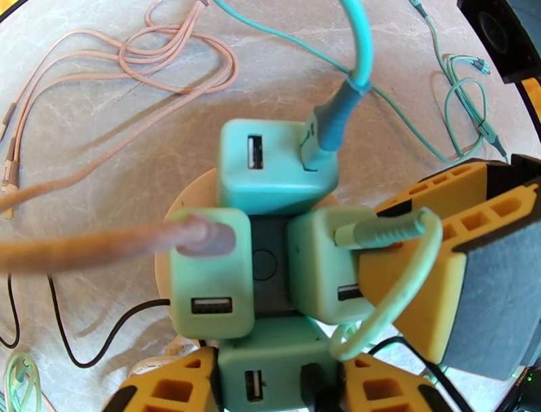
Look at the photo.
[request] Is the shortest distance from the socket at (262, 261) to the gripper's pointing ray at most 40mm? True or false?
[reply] true
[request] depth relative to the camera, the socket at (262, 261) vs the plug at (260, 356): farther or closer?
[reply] farther
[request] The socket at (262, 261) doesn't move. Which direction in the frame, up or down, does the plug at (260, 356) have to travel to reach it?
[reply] up
